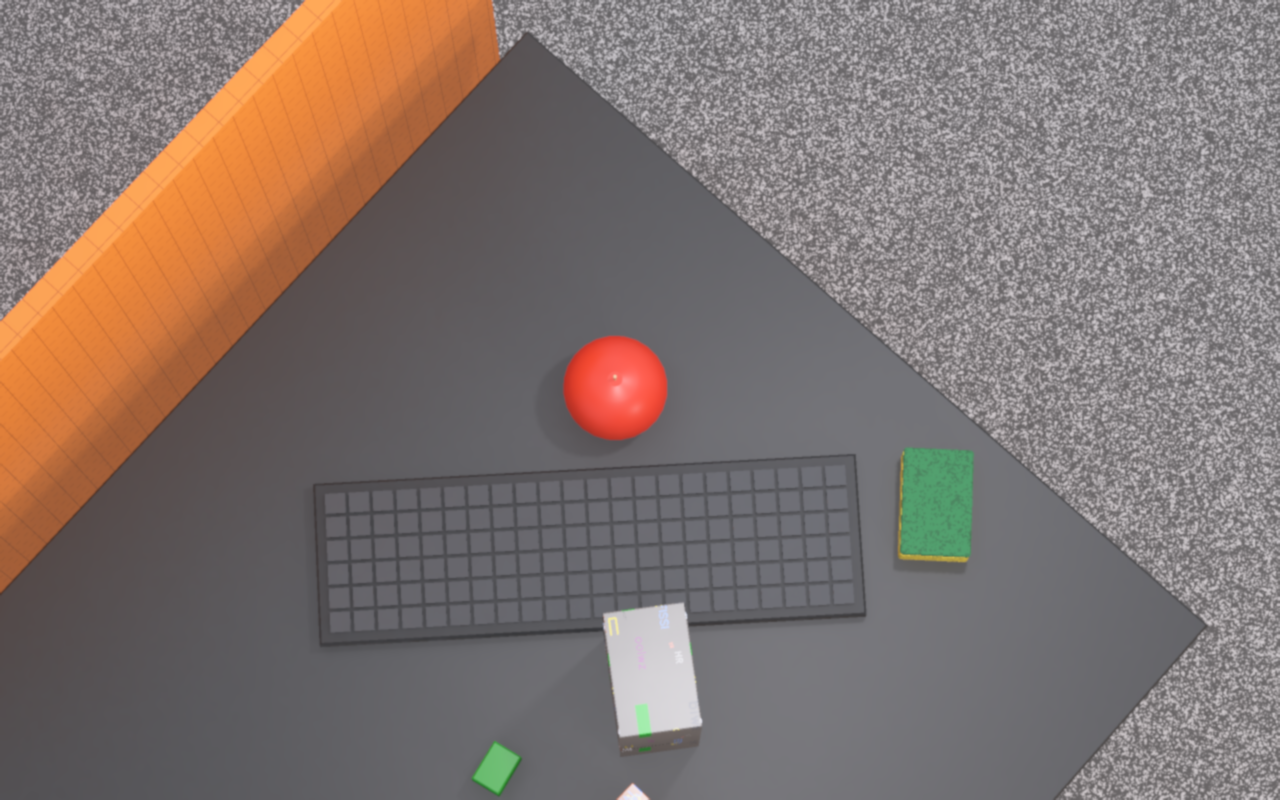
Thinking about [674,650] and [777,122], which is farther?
[777,122]

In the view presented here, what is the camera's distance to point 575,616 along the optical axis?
2.949 metres

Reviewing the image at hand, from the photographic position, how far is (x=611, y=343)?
9.647 ft

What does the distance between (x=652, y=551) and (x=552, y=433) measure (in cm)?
12.8

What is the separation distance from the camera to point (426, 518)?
2.963m

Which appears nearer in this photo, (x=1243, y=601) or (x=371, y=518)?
(x=371, y=518)

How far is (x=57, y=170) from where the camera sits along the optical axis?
3.763m

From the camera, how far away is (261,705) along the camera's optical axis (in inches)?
116.27

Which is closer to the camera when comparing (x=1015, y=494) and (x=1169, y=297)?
(x=1015, y=494)

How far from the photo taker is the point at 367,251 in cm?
302.0

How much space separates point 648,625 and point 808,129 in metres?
1.082

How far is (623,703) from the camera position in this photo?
2.787 metres

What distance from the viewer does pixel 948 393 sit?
12.212ft

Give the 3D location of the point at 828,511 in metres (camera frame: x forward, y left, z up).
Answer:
(2.968, -0.150, -0.089)

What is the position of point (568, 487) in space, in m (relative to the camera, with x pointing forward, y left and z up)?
(2.968, 0.057, -0.070)

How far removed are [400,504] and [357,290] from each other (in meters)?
0.182

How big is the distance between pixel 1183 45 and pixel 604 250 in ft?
3.253
